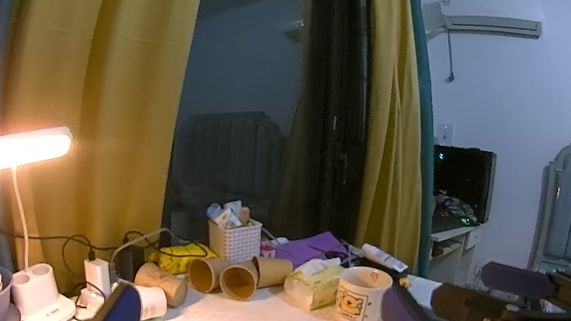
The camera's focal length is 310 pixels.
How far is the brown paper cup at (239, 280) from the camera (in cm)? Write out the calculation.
Real size ≈ 7.6 cm
Edge pixels: (219, 280), (257, 280)
Apparent size = 257 - 219 = 38 px
Depth = focal length × real size / apparent size = 310 × 7.6 / 38 = 62.0 cm
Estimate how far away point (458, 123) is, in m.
1.87
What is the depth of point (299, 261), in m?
0.74
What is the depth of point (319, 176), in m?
1.34
